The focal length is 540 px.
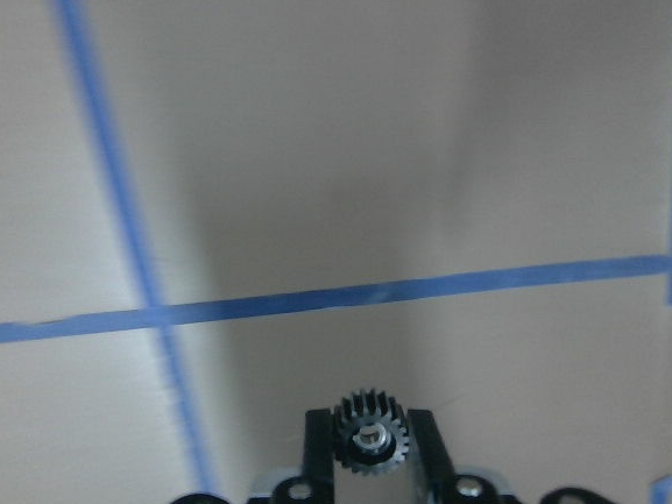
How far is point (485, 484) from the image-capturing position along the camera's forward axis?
11.3cm

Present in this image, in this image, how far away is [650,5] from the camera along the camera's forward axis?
0.796ft

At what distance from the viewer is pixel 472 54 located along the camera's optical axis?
0.248 meters

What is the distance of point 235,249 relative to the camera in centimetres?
27.9

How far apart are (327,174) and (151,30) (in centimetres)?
10.3

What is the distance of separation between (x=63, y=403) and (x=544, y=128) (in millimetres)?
301

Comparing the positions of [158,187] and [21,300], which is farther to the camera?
[21,300]

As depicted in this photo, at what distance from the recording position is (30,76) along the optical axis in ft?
0.812

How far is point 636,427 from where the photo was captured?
324mm

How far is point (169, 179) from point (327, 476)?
0.187 meters

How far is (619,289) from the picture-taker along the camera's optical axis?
0.956 ft

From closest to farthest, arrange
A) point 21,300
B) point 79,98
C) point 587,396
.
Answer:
point 79,98
point 21,300
point 587,396

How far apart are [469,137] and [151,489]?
0.919 feet

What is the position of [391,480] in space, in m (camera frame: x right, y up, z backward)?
(0.013, -0.052, -0.123)

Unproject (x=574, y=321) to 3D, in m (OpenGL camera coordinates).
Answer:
(0.130, -0.038, -0.298)

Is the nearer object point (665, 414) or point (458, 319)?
point (458, 319)

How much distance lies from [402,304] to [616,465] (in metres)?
0.175

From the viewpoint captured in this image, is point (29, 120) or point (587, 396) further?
point (587, 396)

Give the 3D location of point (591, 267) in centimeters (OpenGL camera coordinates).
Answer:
(13.4, -0.8, -28.6)

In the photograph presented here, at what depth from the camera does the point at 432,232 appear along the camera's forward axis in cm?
27.8

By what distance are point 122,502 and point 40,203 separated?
0.641ft

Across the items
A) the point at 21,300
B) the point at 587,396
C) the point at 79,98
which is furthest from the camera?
the point at 587,396

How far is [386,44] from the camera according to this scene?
24.6cm
